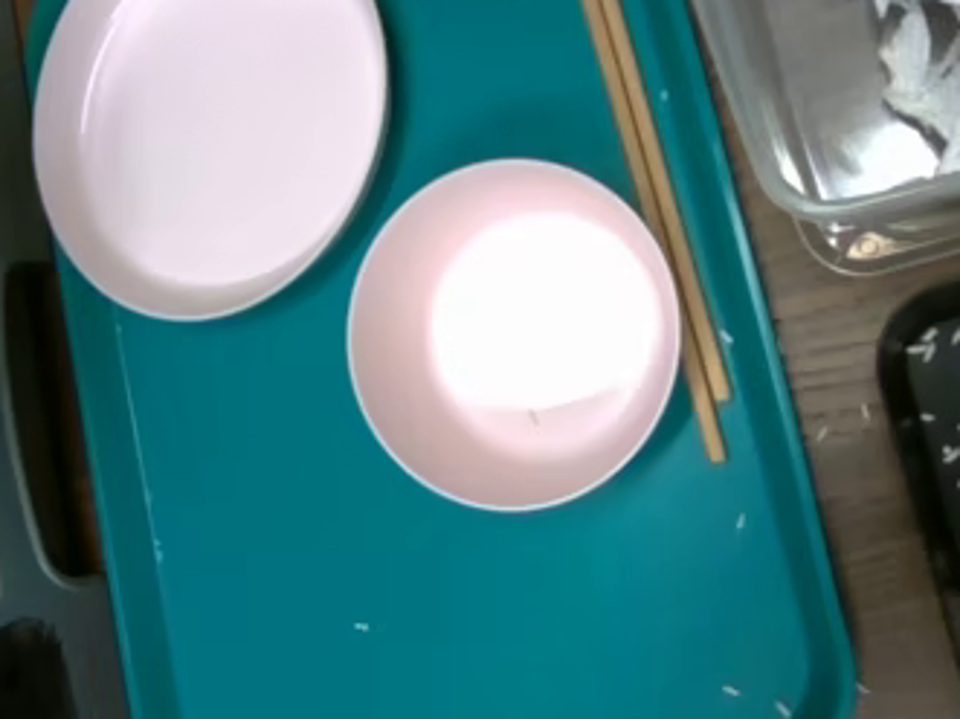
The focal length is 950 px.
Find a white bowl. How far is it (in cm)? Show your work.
Pixel: (514, 302)
Opposite edges: (514, 160), (514, 508)
Span in the image = 508 - 160 = 348 px
Physical span: about 13.0 cm
Depth = focal length * physical span / span in the image = 950 * 13.0 / 348 = 35.5 cm
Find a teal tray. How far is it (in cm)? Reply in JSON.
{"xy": [593, 674], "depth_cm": 35.3}
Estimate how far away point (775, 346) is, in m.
0.325
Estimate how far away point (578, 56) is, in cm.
36.8
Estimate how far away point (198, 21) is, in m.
0.427
